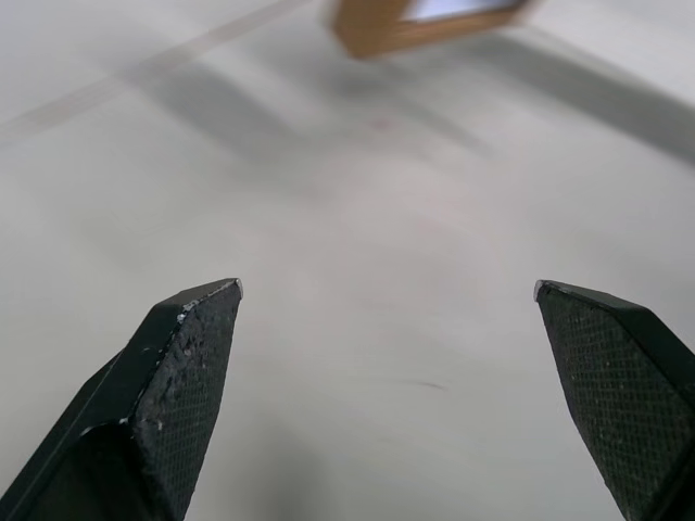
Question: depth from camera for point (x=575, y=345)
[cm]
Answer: approximately 8.6 centimeters

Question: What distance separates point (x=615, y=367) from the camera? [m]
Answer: approximately 0.072 meters

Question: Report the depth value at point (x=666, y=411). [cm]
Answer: approximately 6.0 centimeters

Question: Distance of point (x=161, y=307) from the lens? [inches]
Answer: approximately 2.9 inches

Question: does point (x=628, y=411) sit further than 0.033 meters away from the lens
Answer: yes

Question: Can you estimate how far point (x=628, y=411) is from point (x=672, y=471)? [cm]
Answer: approximately 1.0 centimeters

